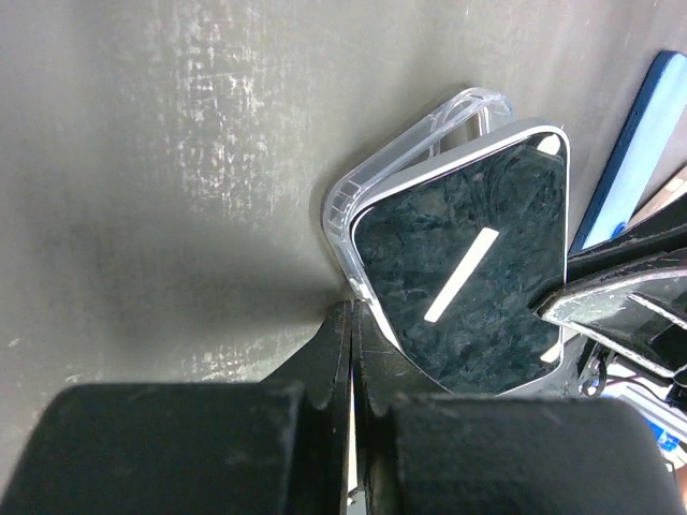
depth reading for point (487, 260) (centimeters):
14.8
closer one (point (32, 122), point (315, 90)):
point (32, 122)
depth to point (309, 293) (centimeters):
13.6
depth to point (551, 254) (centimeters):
15.6
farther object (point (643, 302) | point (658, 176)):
point (658, 176)
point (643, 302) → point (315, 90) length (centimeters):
15.6
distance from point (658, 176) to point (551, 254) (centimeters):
25.7
